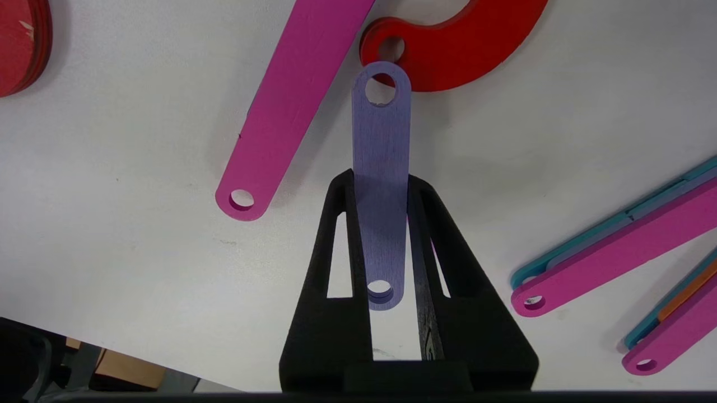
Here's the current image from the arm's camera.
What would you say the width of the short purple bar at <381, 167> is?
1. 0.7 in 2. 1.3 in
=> 1
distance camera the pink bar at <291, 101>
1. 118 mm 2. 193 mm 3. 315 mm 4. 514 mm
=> 1
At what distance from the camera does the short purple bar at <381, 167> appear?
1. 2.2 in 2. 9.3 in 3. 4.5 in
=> 3
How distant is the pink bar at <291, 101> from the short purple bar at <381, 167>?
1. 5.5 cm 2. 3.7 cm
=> 2
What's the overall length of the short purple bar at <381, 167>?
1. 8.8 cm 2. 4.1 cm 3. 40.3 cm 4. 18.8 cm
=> 1
